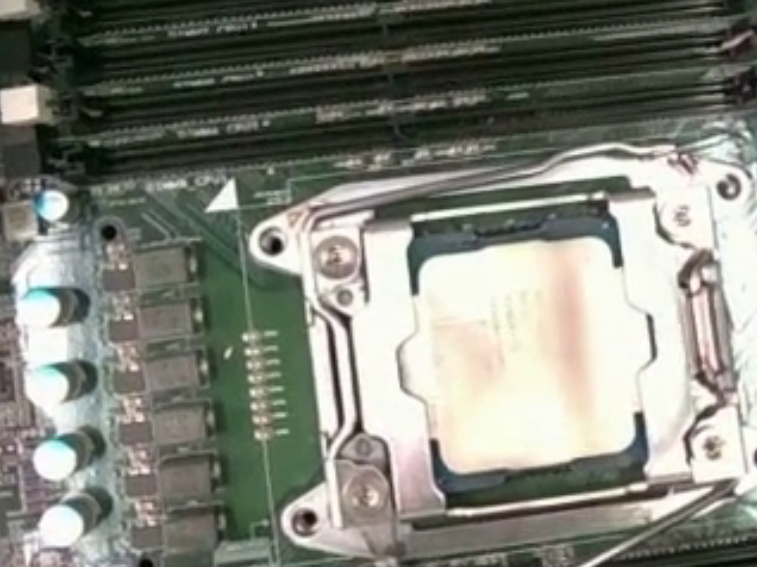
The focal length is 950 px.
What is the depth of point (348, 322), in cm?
18.6
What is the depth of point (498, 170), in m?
0.191
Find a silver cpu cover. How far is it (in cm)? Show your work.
Pixel: (520, 322)
Edges: (316, 375), (727, 326)
Size in pixels = sqrt((727 - 316)^2 + (375 - 326)^2) = 414 px
True size ≈ 8.2 cm
Depth = focal length * true size / size in pixels = 950 * 8.2 / 414 = 18.8 cm
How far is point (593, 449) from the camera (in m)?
0.184
